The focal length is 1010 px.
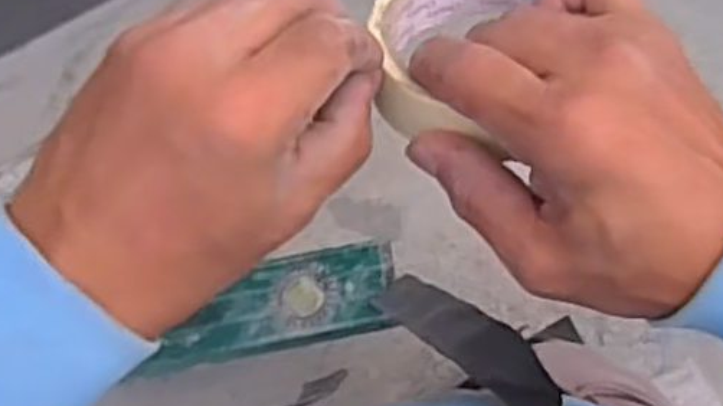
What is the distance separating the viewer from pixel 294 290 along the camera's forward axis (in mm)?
707

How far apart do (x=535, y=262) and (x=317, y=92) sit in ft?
0.277

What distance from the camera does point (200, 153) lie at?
0.275m

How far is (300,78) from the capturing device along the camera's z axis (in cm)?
28.4

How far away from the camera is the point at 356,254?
2.317ft

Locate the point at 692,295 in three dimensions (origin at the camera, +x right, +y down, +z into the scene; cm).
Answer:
(9.9, 2.8, 29.5)

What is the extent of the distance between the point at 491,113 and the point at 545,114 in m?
0.021

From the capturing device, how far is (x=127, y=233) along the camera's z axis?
0.286m

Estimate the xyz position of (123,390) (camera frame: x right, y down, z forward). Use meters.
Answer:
(-0.177, 0.141, 0.817)

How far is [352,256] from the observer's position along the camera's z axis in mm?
705

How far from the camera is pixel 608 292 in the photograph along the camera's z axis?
30.5 cm

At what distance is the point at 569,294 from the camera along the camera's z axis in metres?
0.308

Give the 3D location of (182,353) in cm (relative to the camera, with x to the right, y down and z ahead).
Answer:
(-11.6, 9.8, 70.7)

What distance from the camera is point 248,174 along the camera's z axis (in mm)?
279
